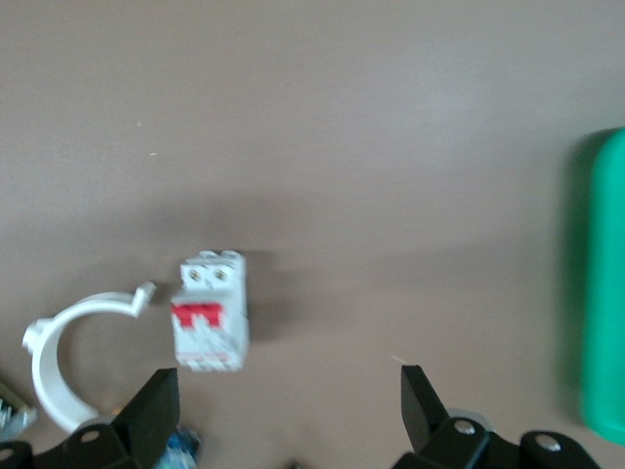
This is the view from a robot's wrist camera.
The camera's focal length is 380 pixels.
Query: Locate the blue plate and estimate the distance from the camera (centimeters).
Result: I can't see the blue plate here.
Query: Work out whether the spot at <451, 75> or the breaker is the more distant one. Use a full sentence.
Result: Comparing the spot at <451, 75> with the breaker, the object at greater depth is the spot at <451, 75>.
